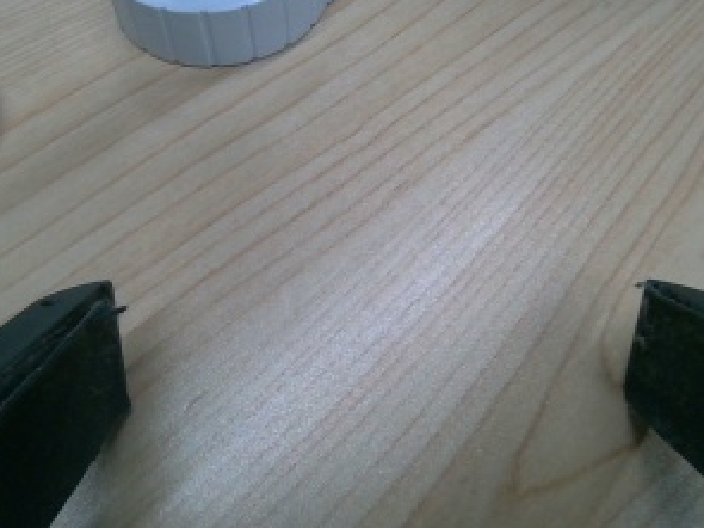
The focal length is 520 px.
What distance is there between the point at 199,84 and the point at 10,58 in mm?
51

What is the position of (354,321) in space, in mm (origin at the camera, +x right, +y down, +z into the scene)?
(0, 11, 101)

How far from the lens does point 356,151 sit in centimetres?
12.0

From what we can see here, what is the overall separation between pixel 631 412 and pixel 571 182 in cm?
5.0

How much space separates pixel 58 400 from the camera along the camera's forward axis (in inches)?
2.50

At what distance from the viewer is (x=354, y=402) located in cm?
9.4

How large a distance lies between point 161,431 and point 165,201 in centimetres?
4.9

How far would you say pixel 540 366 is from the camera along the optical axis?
99mm

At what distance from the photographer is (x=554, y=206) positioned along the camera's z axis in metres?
0.116

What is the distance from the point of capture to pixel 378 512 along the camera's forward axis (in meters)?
0.086

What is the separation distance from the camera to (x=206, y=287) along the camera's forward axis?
0.103 m

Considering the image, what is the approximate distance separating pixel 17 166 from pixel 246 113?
0.054 m

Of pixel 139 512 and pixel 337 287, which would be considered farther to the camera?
pixel 337 287

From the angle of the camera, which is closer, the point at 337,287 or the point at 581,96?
the point at 337,287

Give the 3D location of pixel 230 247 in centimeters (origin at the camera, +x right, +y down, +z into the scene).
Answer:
(-2.6, -0.3, 10.7)

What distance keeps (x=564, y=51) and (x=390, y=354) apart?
0.095 metres

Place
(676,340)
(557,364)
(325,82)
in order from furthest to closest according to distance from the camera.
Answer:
(325,82) > (557,364) > (676,340)

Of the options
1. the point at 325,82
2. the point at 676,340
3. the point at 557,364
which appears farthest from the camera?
the point at 325,82

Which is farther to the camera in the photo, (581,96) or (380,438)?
(581,96)

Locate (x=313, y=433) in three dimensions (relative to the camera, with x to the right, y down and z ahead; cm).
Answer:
(-0.7, 3.0, 9.1)

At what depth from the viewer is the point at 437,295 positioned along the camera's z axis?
4.11 inches

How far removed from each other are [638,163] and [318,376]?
88 mm

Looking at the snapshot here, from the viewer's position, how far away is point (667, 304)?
78mm
